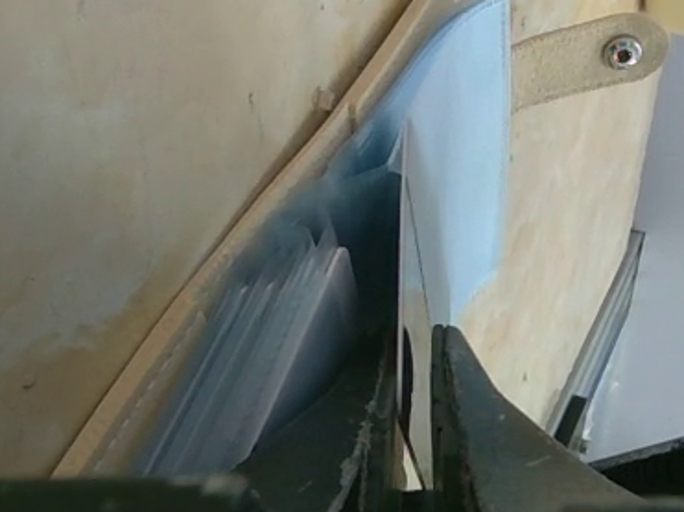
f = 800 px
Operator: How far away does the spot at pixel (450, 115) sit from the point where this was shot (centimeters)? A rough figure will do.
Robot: 16 centimeters from the camera.
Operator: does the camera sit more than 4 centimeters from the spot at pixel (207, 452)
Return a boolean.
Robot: True
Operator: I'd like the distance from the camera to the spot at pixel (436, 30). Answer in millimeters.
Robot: Close to 155 millimeters.
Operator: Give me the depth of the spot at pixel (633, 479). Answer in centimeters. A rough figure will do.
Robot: Roughly 16 centimeters.
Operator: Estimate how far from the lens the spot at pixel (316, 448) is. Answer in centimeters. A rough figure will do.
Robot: About 9 centimeters from the camera.
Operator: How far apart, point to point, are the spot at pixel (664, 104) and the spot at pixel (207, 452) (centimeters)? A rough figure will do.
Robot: Looks like 60 centimeters.
